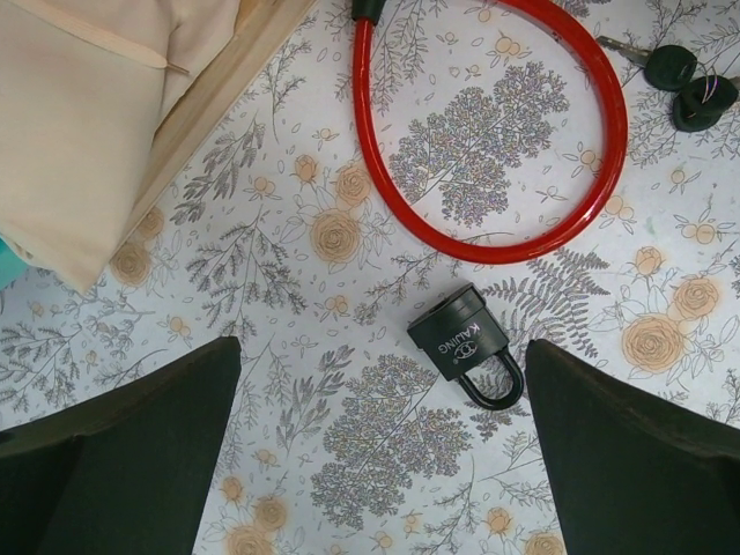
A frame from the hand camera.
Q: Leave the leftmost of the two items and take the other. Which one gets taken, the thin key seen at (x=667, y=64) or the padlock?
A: the thin key
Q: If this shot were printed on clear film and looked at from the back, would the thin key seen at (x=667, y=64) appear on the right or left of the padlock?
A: left
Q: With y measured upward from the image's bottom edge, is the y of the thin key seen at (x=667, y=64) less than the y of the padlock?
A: no
